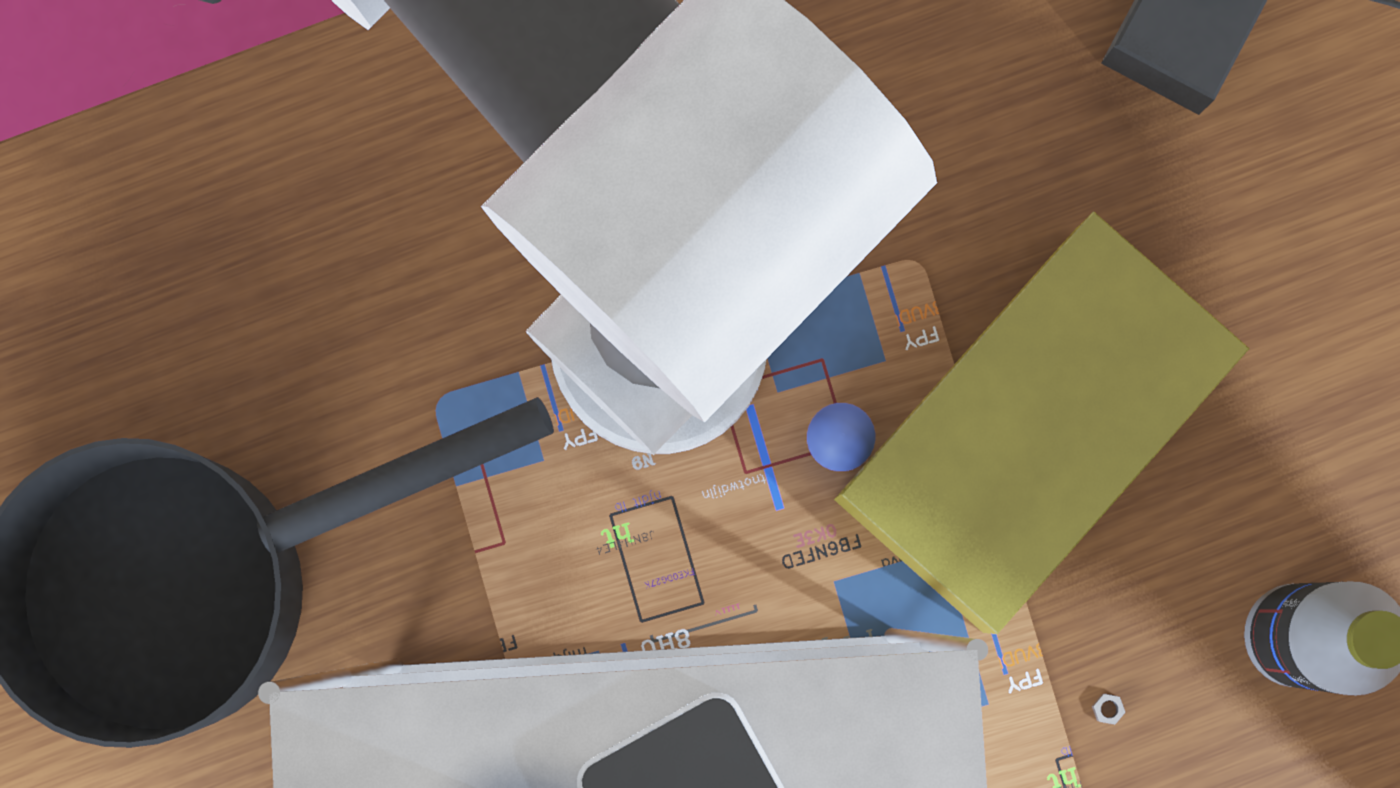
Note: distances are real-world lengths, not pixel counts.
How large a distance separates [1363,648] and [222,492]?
0.653 m

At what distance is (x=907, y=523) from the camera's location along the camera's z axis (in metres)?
1.414

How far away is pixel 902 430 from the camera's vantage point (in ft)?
4.654

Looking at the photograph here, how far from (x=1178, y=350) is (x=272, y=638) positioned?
530mm

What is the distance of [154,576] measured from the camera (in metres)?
1.480

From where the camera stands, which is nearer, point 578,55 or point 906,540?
point 578,55

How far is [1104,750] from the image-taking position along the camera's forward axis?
4.847ft

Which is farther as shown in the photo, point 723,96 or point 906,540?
point 906,540

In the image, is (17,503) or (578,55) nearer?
(578,55)

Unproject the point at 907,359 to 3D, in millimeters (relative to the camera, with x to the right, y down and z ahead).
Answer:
(123, -20, 1494)

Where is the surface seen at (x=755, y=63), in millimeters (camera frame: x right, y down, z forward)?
(16, -97, 743)

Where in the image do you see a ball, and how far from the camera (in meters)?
[841, 437], 1.450 meters

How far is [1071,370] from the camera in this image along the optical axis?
4.664ft

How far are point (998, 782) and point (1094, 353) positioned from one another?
25.9 cm

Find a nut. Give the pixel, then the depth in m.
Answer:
(1118, 709), 1.471 m

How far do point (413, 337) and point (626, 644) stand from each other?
0.725 ft

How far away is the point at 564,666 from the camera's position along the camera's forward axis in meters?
1.252

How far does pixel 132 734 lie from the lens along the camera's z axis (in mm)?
1431

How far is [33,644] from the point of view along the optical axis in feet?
4.838
